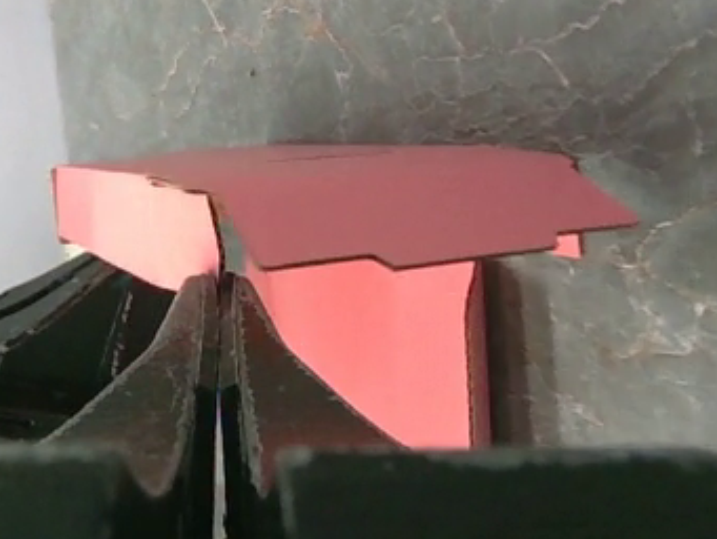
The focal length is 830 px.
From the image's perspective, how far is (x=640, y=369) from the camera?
169mm

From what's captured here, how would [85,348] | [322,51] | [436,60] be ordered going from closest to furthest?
[436,60], [322,51], [85,348]

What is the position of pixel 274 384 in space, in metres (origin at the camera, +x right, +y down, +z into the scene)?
(-0.010, 0.013, 0.096)

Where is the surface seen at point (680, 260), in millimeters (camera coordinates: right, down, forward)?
(56, -2, 155)

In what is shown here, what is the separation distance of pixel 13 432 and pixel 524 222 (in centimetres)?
18.4

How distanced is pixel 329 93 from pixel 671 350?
13.1 cm

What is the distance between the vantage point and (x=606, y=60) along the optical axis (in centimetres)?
15.8

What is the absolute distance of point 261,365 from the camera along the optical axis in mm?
102

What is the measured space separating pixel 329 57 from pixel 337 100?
0.013 metres

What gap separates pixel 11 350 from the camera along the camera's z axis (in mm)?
253

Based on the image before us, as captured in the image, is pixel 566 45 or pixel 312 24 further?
pixel 312 24

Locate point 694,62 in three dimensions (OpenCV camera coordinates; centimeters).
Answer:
(5.5, -3.5, 14.3)

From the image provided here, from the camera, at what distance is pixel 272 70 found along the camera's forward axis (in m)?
0.284

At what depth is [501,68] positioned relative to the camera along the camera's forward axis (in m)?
0.183

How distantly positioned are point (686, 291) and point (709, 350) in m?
0.011

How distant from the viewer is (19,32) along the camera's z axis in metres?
0.681

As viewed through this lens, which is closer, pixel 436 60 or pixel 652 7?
pixel 652 7

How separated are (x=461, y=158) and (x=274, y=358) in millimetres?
87

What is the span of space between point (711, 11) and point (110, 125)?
43.3cm

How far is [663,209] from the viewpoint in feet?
0.510

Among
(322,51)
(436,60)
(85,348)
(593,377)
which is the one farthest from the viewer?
(85,348)

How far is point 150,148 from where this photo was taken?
0.439m

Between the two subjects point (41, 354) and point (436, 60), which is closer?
point (436, 60)
